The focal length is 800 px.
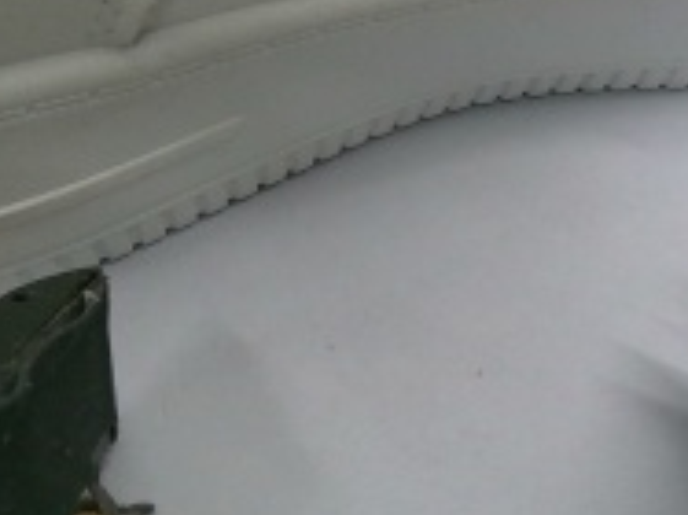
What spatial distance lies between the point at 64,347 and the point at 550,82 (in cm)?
9.1

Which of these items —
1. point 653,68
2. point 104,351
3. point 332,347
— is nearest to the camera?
point 104,351

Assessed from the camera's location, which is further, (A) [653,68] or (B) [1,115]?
(A) [653,68]

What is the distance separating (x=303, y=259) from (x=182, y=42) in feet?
0.125

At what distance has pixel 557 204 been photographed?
12.7cm

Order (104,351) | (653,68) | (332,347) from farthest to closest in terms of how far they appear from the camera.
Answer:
(653,68) → (332,347) → (104,351)

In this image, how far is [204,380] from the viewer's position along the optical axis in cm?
10.8

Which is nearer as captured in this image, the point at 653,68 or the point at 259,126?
the point at 259,126

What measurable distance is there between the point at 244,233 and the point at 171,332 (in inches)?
0.80

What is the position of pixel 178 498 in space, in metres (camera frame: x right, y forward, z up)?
(-0.020, 0.098, -0.030)

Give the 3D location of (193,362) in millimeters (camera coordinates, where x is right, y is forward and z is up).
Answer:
(-21, 110, -14)

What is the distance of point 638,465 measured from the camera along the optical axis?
100 millimetres

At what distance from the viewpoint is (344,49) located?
0.108 m

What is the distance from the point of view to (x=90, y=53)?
93 millimetres

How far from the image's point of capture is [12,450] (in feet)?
0.216

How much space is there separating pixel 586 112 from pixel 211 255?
70 millimetres

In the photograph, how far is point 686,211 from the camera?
0.413 ft

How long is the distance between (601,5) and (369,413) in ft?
0.229

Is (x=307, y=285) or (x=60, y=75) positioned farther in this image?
(x=307, y=285)

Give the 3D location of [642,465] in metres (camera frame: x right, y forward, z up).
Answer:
(0.037, 0.100, -0.026)

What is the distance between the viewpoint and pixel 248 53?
0.335ft

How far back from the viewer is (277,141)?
4.67 inches
